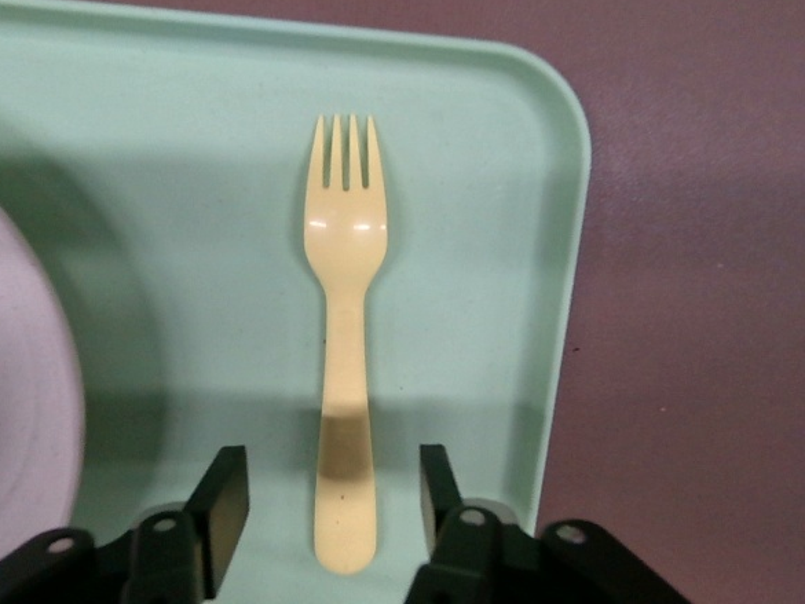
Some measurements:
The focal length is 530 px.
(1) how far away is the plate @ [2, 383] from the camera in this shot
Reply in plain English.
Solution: The depth of the plate @ [2, 383] is 17.2 cm.
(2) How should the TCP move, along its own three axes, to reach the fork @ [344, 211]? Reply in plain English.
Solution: The hand-frame displacement from the fingertips to the fork @ [344, 211] is 0.4 cm right, 7.9 cm up and 0.7 cm forward.
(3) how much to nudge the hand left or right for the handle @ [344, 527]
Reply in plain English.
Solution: The side offset from the fingertips to the handle works out to 0.3 cm right.
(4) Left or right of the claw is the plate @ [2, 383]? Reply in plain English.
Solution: Aligning the TCP with the plate @ [2, 383] requires a shift to the left.
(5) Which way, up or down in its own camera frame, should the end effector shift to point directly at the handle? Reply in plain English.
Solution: To aim directly at the handle, the end effector must shift, in its own camera frame, down.
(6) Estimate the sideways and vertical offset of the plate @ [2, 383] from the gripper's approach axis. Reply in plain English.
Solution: The alignment correction needed for the plate @ [2, 383] in the tool frame is 10.8 cm left and 2.4 cm up.
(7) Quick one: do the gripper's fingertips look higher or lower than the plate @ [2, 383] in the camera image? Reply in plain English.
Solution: The gripper's fingertips are lower in the camera image.
